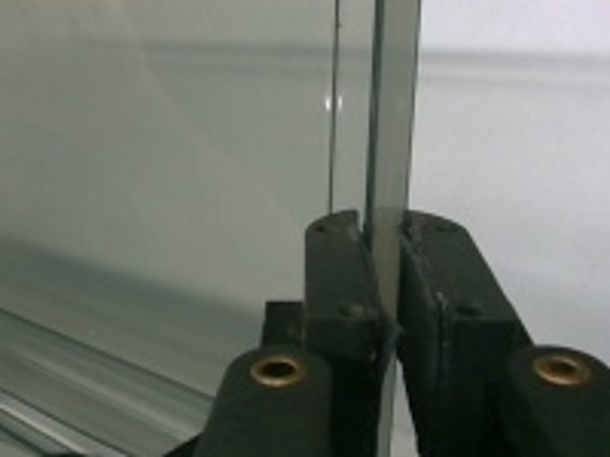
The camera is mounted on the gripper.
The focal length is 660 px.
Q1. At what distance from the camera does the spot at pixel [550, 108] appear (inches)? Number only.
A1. 7.6

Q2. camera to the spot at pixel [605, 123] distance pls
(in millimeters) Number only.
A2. 182

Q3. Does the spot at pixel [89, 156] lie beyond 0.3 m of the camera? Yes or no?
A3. no

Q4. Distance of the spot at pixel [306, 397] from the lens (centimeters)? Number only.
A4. 6.8

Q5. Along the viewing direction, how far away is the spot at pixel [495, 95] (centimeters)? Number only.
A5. 20.4

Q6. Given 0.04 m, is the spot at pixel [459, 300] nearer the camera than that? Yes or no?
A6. no

